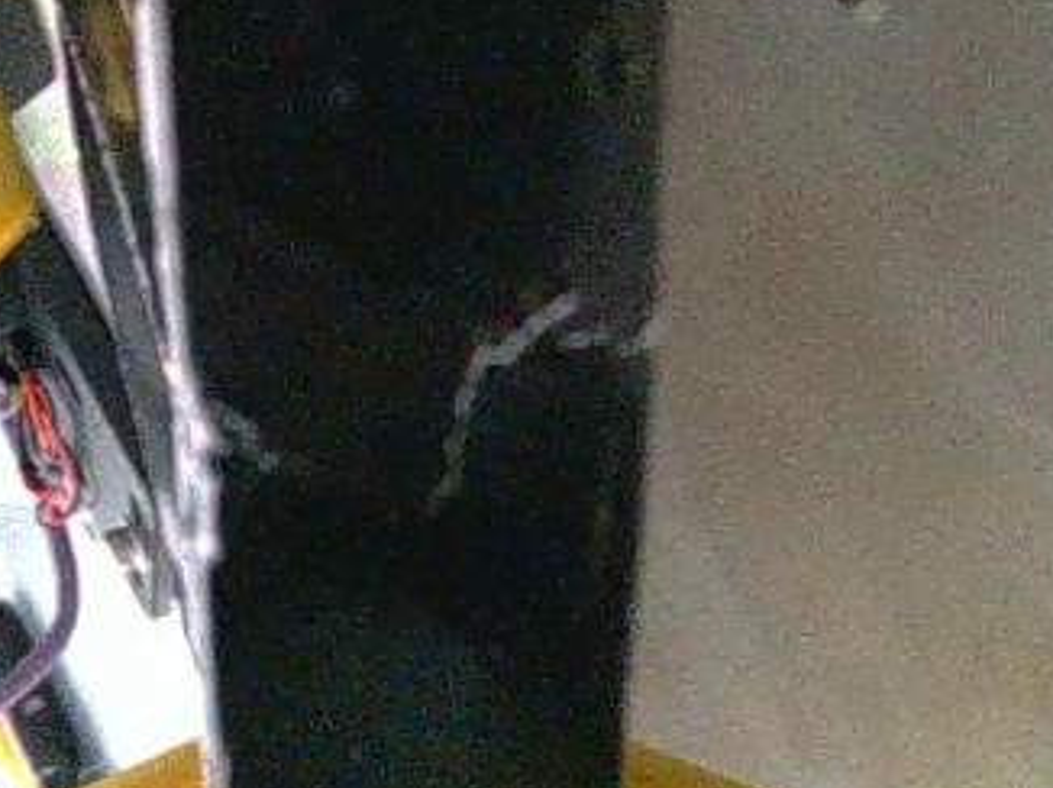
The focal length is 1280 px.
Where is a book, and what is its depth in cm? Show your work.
Position in the image: (415, 166)
Opposite edges: (188, 293), (650, 293)
Size in pixels = 650 - 188 = 462 px
Actual size ≈ 1.6 cm
Distance = focal length · actual size / size in pixels = 1280 · 1.6 / 462 = 4.4 cm
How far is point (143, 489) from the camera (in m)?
0.290
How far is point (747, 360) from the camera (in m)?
0.097
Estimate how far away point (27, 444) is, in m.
0.352
